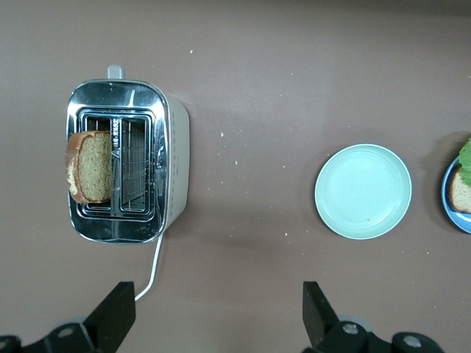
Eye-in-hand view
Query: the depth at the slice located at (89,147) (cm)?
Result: Its depth is about 39.7 cm.
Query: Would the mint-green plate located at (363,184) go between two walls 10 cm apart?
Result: no
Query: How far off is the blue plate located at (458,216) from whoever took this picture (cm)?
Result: The depth is 59.4 cm.
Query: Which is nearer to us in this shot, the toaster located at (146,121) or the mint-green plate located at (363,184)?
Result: It looks like the toaster is nearer.
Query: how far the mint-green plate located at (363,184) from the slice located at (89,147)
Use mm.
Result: approx 515 mm
